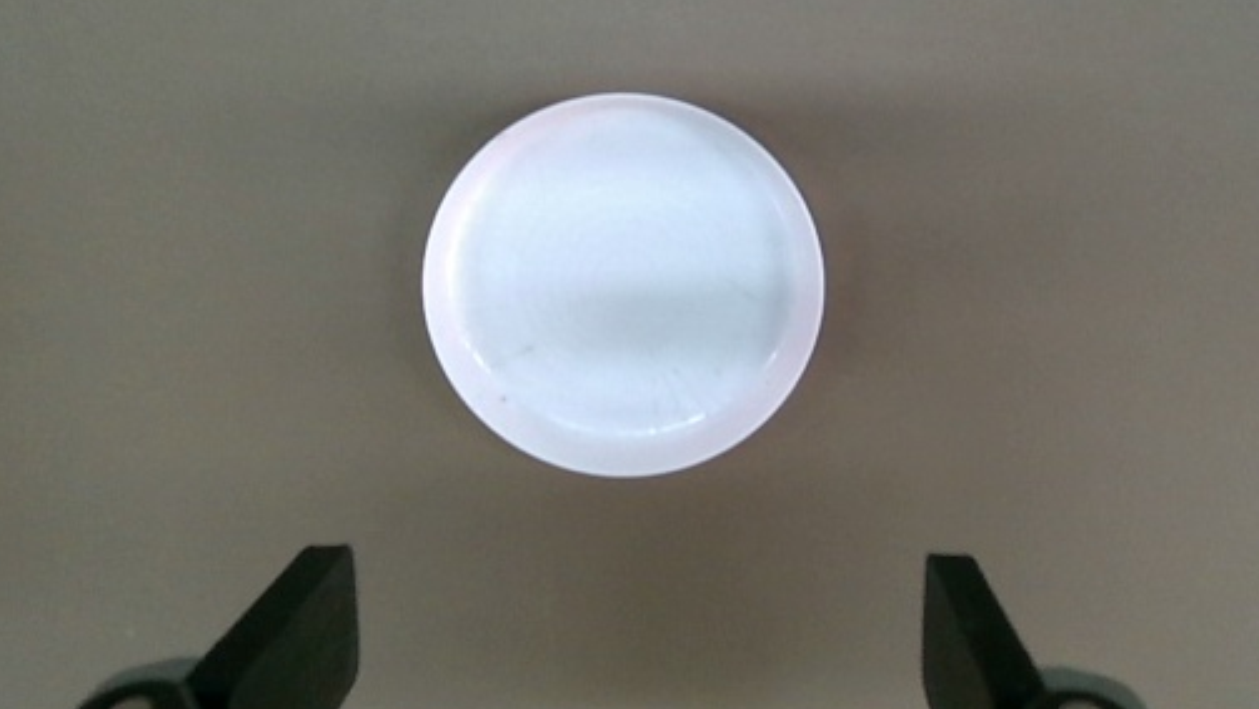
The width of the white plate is 0.183 meters.
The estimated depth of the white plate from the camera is 0.458 meters.
